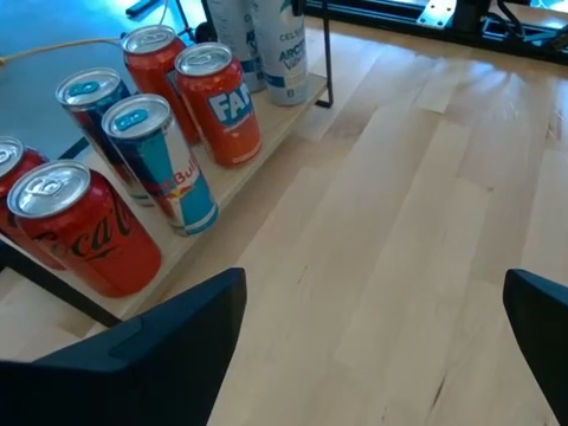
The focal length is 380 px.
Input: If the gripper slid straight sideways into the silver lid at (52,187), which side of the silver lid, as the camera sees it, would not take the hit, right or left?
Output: left
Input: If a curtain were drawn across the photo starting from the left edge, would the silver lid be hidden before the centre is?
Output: yes
